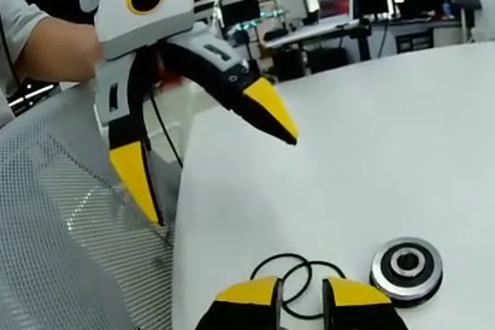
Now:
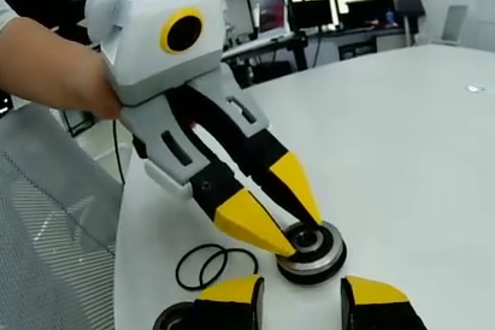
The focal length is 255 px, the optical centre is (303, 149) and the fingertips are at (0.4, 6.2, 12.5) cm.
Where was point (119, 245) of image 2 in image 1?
[179, 237]
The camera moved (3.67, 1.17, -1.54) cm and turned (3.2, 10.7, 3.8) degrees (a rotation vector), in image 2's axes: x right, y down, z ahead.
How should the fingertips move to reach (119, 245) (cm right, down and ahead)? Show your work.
Same point in image 1: (179, 237)
Lens distortion: too large to triangulate
Depth: about 18.5 cm
Right of the camera: about -17.5 cm
Down from the camera: about 9.1 cm
From the fingertips = (right, down, depth) - fingertips = (-17.5, 9.1, 18.5) - (0.4, 6.2, 12.5) = (-17.9, 2.9, 6.0) cm
Between the fingers? no
